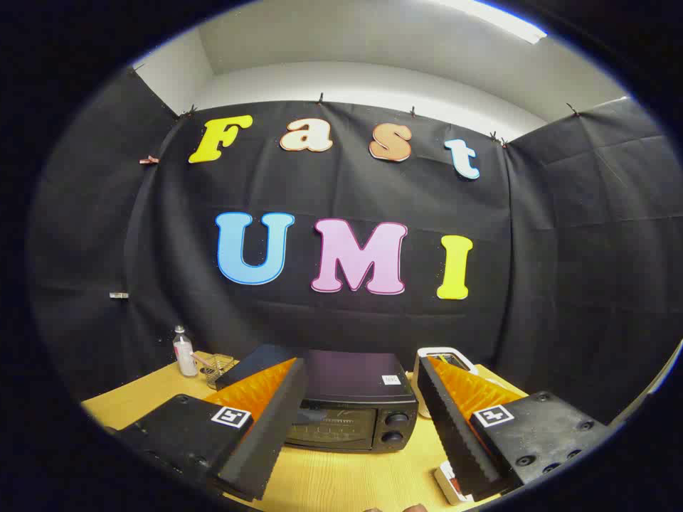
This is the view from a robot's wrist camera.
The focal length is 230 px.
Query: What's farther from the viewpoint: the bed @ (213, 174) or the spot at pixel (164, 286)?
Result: I can't see the bed here.
Query: What's the camera's distance to the black toaster oven @ (354, 409) in inches?
Result: About 10.2 inches from the camera.
